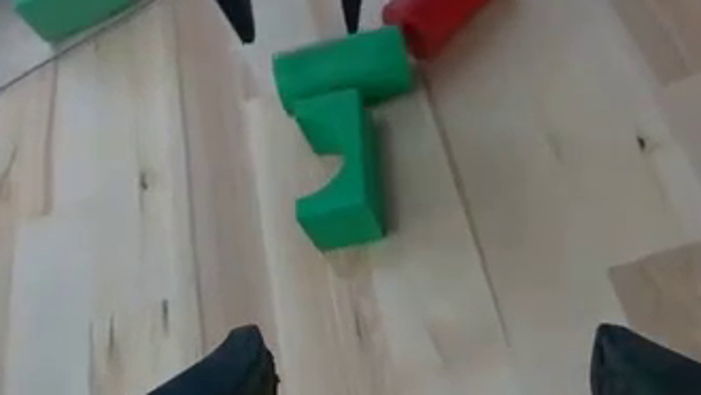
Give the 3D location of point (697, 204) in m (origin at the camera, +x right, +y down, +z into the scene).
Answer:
(0.132, 0.003, 0.257)

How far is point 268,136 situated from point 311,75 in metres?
0.046

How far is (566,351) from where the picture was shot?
243mm

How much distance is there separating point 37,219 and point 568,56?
273mm

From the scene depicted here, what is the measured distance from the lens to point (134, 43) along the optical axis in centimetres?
40.8

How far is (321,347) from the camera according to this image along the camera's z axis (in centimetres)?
27.2

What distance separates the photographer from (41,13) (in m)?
0.407

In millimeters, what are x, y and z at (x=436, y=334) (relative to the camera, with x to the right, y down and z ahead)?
(33, 53, 261)

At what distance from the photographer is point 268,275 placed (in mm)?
297

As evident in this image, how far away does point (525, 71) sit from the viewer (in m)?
0.315

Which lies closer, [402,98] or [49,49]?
[402,98]

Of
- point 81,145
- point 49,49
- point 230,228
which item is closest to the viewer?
point 230,228

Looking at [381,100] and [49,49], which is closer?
[381,100]

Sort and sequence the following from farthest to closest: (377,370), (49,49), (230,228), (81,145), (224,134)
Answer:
(49,49)
(81,145)
(224,134)
(230,228)
(377,370)

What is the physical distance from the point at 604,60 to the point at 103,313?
0.825ft

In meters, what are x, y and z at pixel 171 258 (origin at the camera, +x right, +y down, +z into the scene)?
(-0.082, 0.028, 0.317)

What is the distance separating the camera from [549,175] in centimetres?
28.3

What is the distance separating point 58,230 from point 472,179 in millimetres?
207

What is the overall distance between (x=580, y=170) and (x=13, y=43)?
0.356 metres

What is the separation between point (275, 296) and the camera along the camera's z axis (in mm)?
291

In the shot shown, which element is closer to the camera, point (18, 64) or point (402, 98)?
point (402, 98)

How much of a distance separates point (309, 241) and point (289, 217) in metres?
0.017

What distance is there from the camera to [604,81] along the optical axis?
299 millimetres
